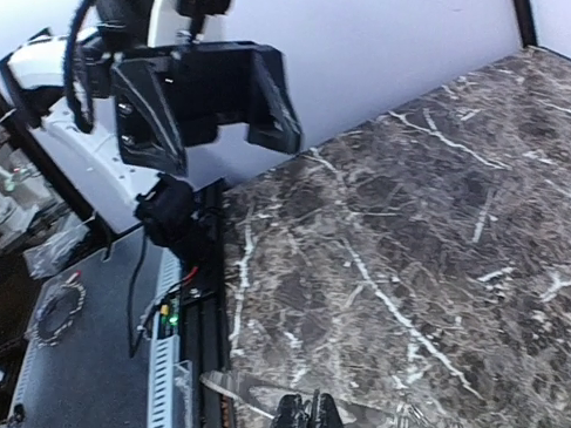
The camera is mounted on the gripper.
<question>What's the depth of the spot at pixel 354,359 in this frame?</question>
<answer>392 millimeters</answer>
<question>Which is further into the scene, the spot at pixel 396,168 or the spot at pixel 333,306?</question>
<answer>the spot at pixel 396,168</answer>
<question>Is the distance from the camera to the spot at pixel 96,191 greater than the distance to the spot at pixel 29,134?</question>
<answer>yes</answer>
